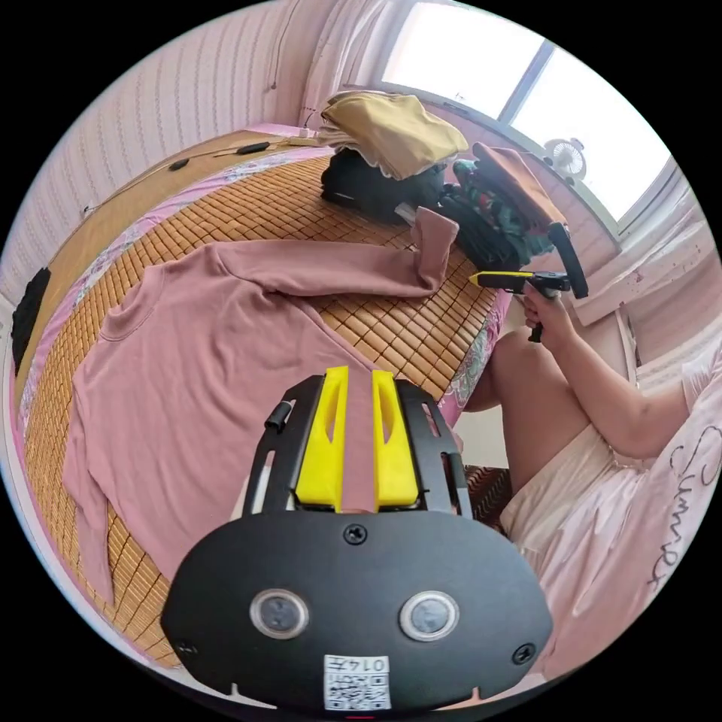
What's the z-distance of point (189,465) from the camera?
9.4 inches.
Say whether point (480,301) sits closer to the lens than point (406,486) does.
No.
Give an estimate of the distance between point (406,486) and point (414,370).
12.5 inches.
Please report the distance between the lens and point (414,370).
14.6 inches.
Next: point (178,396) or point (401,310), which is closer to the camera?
Point (178,396).
